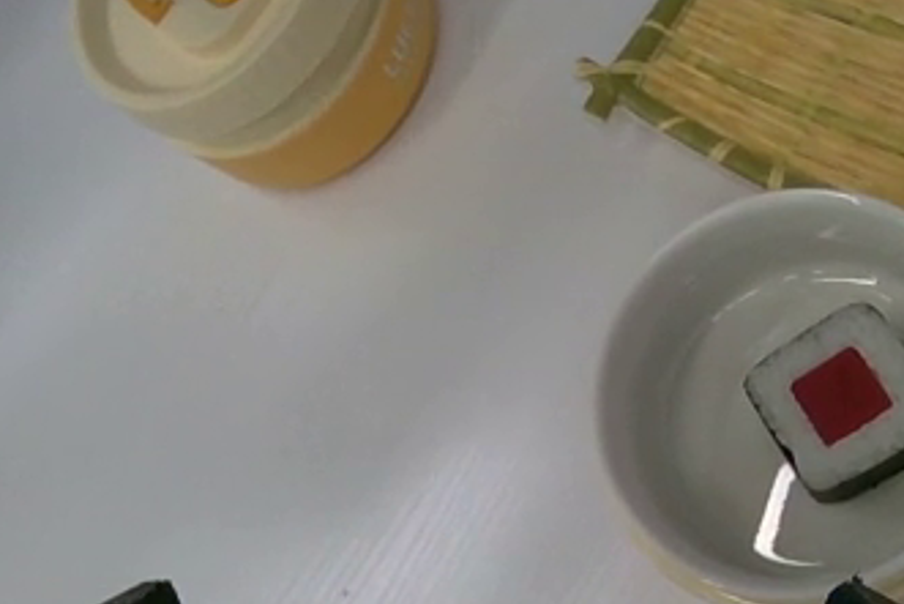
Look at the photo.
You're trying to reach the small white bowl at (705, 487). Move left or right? Right
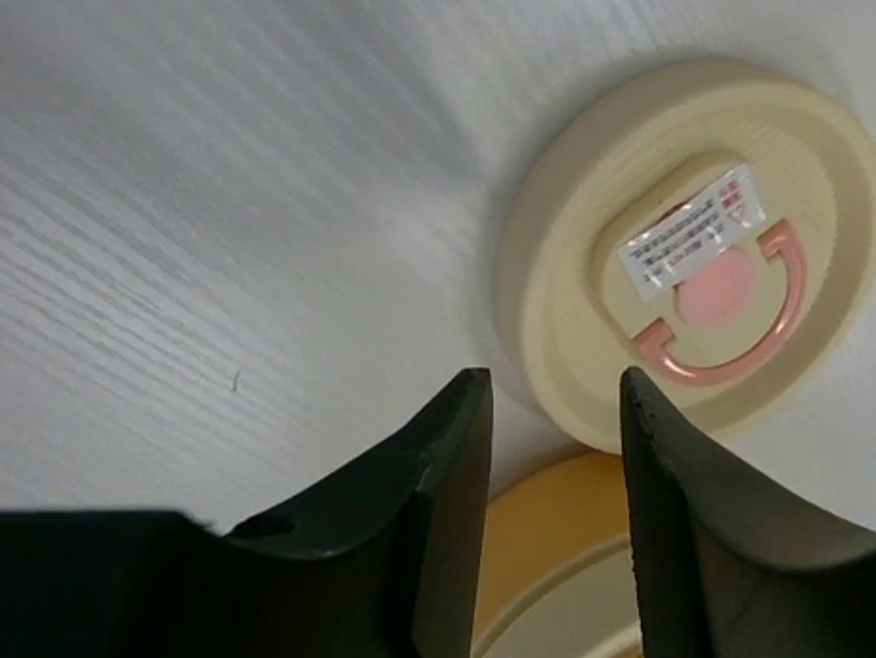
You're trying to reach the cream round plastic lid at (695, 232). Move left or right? Right
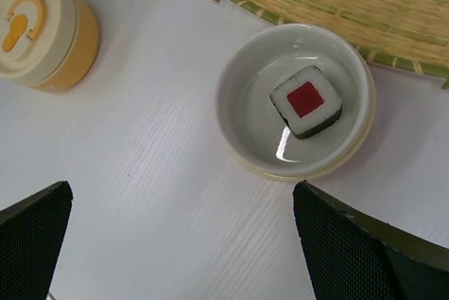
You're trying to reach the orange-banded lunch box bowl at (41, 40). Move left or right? Left
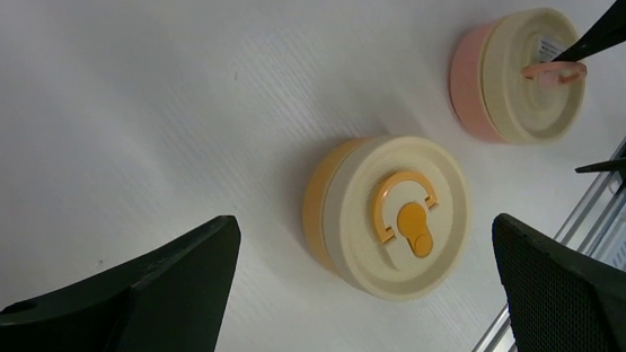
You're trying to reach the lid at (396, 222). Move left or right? Right
